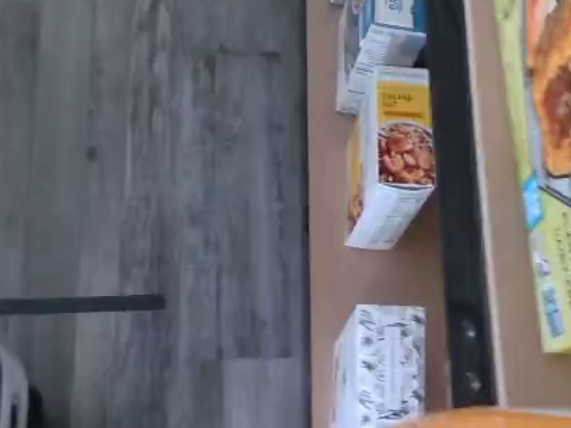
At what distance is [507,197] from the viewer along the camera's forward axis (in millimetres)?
325

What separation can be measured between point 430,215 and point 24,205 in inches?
19.69

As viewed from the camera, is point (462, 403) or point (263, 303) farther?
point (263, 303)

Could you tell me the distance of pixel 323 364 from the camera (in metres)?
0.944

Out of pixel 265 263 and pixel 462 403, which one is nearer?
pixel 462 403

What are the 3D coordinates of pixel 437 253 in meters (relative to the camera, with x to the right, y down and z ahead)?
(0.181, 0.047, 0.999)

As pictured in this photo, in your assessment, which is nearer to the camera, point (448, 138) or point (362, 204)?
point (448, 138)

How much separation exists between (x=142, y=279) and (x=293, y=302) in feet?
0.612

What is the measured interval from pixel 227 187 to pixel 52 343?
0.284m

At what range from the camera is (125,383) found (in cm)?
99.6

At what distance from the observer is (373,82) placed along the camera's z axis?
866mm

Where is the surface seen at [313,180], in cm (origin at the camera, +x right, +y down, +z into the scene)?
(3.4, -4.1, 102.8)

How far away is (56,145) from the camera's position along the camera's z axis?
1.107 metres

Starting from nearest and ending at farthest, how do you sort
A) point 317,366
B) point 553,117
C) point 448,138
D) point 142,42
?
point 553,117 → point 448,138 → point 317,366 → point 142,42

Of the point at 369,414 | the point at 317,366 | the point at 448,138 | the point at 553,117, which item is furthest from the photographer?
the point at 317,366

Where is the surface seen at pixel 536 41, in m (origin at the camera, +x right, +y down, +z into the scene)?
(0.092, -0.063, 0.307)

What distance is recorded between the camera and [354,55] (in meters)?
0.962

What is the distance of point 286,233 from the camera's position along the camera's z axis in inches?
42.30

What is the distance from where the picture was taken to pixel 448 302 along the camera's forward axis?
366mm

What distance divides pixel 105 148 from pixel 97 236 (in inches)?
4.73

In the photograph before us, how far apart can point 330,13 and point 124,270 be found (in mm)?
425

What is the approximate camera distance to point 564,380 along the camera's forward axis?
30.1cm

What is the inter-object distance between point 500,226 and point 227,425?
72.0 centimetres
